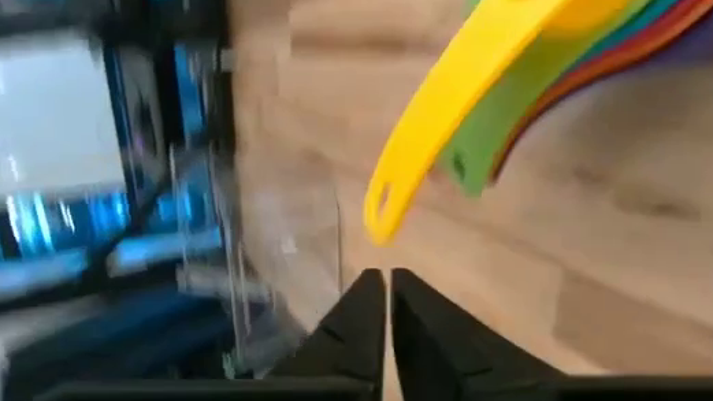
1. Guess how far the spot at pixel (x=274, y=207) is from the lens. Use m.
0.564
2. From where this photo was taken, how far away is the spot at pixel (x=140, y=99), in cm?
98.6
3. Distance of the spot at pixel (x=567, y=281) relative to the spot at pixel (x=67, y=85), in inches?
127.1
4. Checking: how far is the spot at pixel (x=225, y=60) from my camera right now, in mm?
618
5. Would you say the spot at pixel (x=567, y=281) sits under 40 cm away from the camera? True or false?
true
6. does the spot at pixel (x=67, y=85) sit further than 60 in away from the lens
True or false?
true
